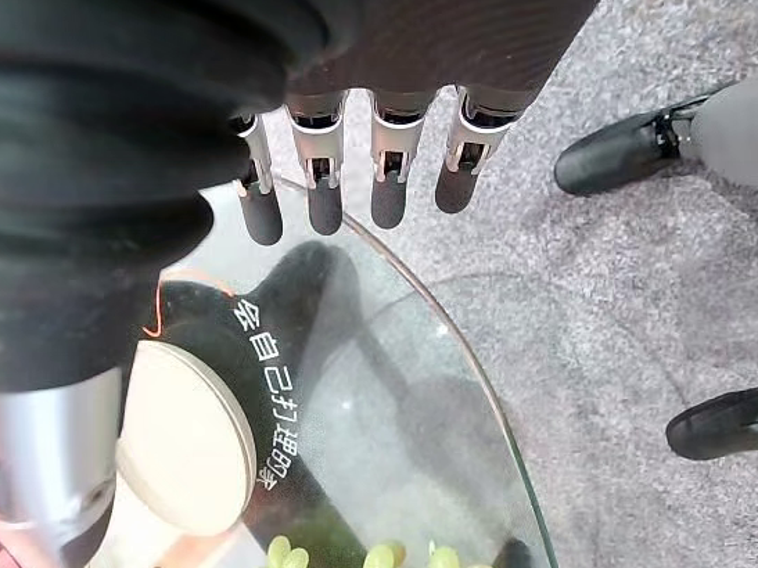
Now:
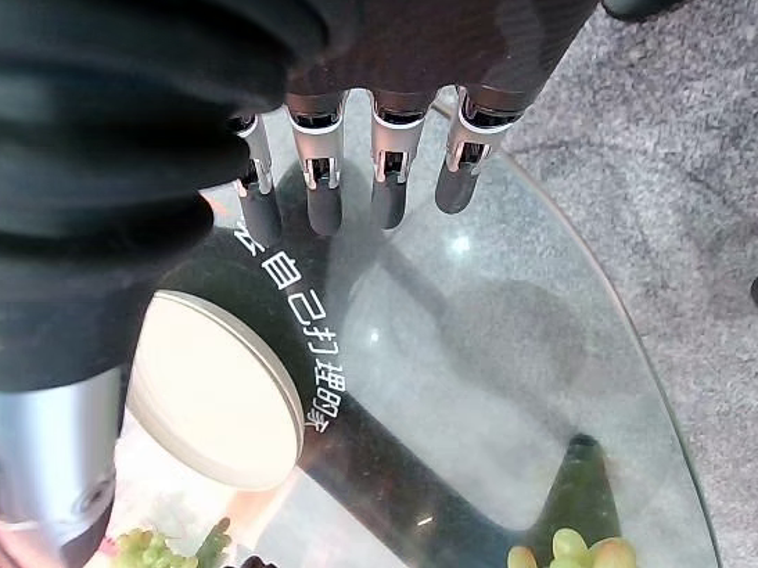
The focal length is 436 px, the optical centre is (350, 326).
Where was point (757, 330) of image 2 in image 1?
[670, 465]
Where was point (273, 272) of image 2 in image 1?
[257, 346]
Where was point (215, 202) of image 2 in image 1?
[222, 283]
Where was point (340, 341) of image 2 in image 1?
[303, 409]
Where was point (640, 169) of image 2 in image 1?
[579, 309]
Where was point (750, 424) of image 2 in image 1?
[664, 554]
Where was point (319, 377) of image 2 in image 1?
[276, 439]
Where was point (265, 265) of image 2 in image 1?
[252, 339]
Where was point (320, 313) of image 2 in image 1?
[288, 386]
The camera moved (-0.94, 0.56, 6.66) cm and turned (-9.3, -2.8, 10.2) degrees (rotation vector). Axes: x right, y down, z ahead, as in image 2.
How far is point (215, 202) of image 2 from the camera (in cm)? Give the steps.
Match in image 1: (222, 283)
Lens distortion: small
With the camera's turn undone = (222, 283) rotated by (9.3, 2.8, -10.2) degrees = (230, 233)
Shift in y = 233 - 202 = 31 px
Pixels from centre = 233 - 326 = -93 px
Depth = (focal length × move down - pixels from centre × move ahead) / shift = (436 × 0.56 - (-93) × 6.66) / 31 = (244.16 - (-619.38)) / 31 = 863.54 / 31 = 27.9 cm
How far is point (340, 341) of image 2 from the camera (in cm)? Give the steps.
Match in image 1: (303, 409)
Lens distortion: small
With the camera's turn undone = (303, 409) rotated by (9.3, 2.8, -10.2) degrees = (334, 342)
Shift in x = 334 - 340 = -6 px, too small to triangulate
Estimated depth ≈ 29.6 cm
